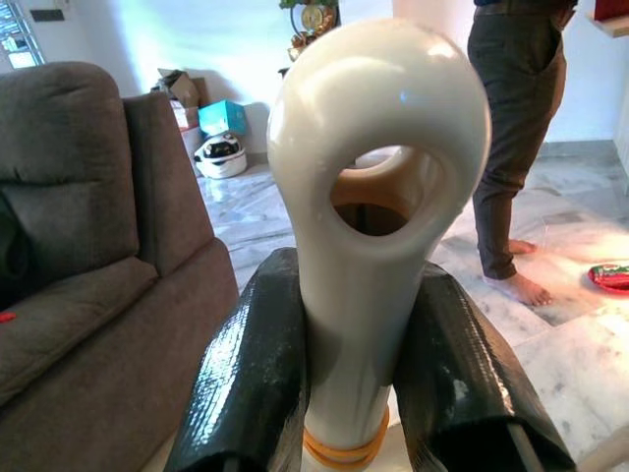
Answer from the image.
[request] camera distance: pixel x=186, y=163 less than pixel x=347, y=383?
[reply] no
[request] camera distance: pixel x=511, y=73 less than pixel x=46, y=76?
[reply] no
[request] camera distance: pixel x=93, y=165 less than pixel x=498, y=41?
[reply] yes
